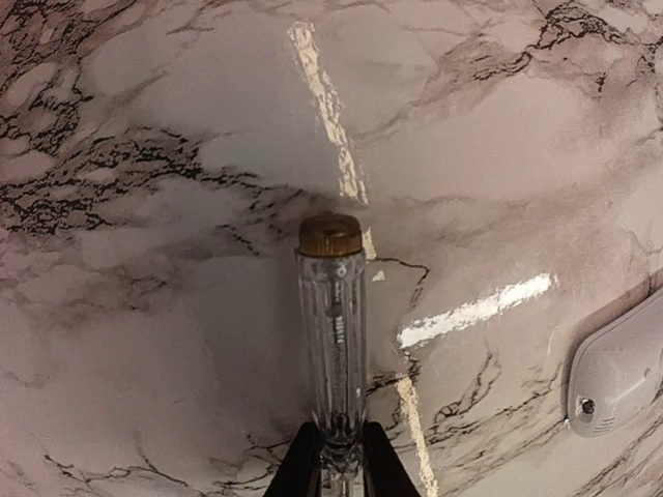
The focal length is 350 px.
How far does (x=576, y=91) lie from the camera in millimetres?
79

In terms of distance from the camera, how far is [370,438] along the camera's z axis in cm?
8.0

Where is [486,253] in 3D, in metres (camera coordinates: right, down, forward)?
(0.039, -0.001, 0.087)

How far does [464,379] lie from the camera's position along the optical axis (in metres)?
0.095

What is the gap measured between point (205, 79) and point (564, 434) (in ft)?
0.563

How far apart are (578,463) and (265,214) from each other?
6.74 inches

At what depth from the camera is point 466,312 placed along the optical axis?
9.0cm

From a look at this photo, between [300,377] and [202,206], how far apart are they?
0.051 metres

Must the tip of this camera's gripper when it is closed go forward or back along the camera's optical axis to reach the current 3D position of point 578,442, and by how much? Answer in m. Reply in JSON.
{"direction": "forward", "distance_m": 0.019}

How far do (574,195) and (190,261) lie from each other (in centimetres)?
10.7

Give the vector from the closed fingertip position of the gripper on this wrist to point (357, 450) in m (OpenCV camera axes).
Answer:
(0.005, 0.005, 0.000)

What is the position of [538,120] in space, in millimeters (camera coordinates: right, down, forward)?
(54, -37, 80)

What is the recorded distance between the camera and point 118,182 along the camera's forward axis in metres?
0.073

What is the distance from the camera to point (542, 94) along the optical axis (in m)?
0.078

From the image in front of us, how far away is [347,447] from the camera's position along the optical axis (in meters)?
0.093

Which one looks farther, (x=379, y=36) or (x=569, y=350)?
(x=569, y=350)

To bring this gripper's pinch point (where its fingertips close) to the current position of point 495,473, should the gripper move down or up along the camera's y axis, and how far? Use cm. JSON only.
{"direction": "down", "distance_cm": 3.2}

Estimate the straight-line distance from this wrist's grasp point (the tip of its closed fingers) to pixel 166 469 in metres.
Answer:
0.063

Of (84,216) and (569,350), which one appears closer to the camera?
(84,216)

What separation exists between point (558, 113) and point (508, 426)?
0.102m

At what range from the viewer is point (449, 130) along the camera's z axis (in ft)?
0.258

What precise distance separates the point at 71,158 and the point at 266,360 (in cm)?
7.5

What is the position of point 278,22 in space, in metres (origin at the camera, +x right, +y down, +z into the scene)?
(-0.014, -0.055, 0.069)

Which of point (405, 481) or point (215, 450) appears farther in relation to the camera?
point (215, 450)

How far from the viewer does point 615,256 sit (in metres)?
0.092
